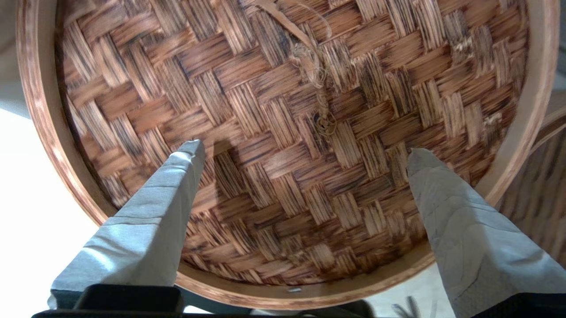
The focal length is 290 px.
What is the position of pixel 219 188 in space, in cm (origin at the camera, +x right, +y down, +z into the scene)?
(-3.6, 1.4, 16.2)

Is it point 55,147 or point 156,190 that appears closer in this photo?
point 156,190

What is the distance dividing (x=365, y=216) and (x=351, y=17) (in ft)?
0.363

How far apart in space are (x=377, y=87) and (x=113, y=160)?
14.7 centimetres

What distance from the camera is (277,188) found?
16.3 cm

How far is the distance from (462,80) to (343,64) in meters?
0.069

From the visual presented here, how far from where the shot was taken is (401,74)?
15.2 cm

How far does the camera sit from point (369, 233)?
0.179 metres

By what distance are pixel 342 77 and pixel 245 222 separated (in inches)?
3.86

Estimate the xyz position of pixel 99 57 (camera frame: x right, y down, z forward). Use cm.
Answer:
(-9.2, -5.3, 14.2)

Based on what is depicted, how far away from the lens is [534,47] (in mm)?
156

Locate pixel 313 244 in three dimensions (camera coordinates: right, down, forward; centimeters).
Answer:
(1.9, 5.1, 17.8)

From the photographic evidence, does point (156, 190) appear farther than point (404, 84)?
No

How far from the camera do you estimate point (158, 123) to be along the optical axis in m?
0.151

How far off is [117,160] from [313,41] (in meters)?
0.122

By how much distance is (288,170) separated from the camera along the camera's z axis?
6.30 inches

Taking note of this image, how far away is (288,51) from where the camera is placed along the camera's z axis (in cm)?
14.3

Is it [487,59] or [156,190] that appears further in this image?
[487,59]

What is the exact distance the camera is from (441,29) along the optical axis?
14.9 centimetres

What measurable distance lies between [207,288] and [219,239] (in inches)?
1.22

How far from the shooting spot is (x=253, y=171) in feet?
0.523
